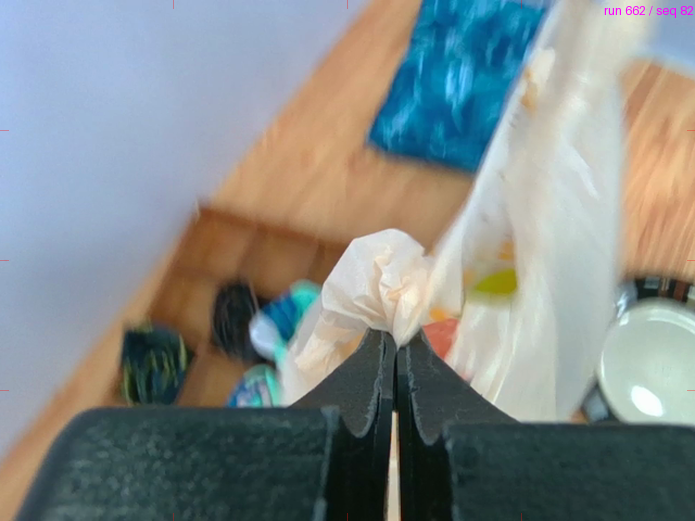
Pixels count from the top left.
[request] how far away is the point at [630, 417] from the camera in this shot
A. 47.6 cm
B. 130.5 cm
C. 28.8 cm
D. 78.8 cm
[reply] A
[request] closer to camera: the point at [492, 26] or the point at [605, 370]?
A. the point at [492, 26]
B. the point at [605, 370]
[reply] B
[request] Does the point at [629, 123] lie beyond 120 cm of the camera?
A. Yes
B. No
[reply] B
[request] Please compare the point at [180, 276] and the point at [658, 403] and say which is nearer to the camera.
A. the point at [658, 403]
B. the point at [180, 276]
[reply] A
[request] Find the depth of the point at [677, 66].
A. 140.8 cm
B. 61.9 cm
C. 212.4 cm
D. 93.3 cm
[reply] B
